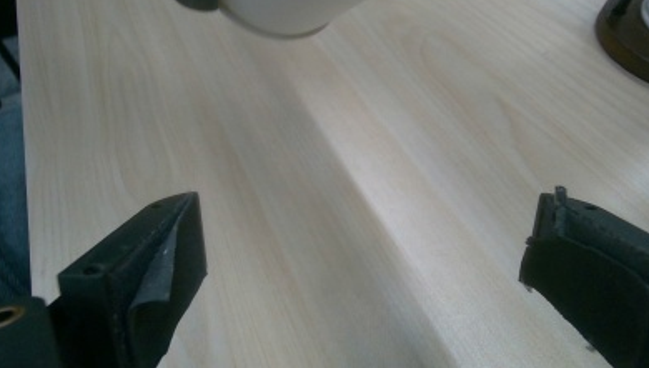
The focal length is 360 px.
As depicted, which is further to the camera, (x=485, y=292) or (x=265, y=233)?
(x=265, y=233)

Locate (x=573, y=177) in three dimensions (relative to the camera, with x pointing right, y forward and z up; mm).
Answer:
(126, 180, 3)

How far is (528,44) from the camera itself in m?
0.235

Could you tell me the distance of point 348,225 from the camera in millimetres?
174

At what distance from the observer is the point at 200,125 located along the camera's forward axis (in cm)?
21.4

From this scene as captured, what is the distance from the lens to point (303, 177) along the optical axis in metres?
0.190

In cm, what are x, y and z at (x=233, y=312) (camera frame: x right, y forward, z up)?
(-3.9, 15.6, -5.5)

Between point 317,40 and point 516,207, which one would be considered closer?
point 516,207

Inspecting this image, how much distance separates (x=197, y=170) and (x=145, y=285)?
0.140 m

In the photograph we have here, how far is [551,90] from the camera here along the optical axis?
0.212 m

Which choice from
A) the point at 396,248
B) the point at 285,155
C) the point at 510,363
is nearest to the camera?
the point at 510,363

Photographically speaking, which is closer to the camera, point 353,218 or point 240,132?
point 353,218

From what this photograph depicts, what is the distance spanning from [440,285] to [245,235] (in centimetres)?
9.2

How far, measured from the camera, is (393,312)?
15.1 centimetres

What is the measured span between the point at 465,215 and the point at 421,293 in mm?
45

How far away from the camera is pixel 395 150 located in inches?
7.70

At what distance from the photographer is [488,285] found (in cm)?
15.4

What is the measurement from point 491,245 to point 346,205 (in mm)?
69

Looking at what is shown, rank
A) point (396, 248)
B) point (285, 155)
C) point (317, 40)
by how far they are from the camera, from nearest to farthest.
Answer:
1. point (396, 248)
2. point (285, 155)
3. point (317, 40)

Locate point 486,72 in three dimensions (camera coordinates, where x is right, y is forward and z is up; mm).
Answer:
(101, 223, 70)

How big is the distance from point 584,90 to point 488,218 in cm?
11.2

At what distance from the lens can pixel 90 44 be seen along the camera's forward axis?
263 mm

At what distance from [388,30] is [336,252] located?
166 millimetres
